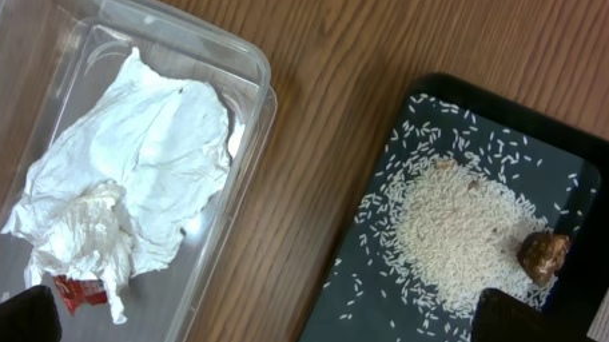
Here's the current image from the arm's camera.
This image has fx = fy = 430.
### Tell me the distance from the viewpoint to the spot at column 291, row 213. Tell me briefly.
About 37.1 cm.

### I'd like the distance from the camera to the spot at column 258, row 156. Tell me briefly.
Approximately 36.7 cm.

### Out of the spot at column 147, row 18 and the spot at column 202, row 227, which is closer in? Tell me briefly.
That's the spot at column 147, row 18.

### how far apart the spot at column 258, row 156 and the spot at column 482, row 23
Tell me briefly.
Looks like 21.5 cm.

